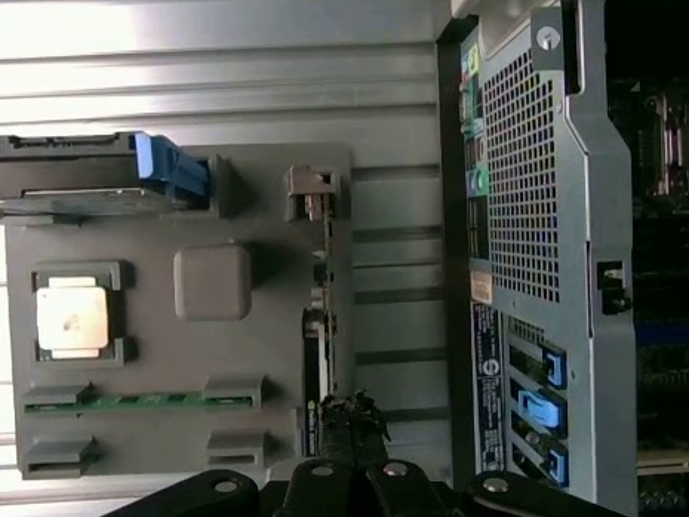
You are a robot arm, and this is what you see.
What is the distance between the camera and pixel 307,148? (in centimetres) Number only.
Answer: 36.8
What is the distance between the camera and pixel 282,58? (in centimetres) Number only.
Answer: 37.0
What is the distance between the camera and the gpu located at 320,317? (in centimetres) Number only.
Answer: 30.6
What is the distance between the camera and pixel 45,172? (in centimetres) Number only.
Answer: 21.3
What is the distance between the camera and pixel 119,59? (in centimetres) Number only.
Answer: 36.3
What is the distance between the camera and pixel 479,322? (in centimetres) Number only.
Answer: 37.0
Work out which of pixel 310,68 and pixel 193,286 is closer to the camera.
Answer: pixel 193,286
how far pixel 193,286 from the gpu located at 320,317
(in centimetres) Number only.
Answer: 9.3
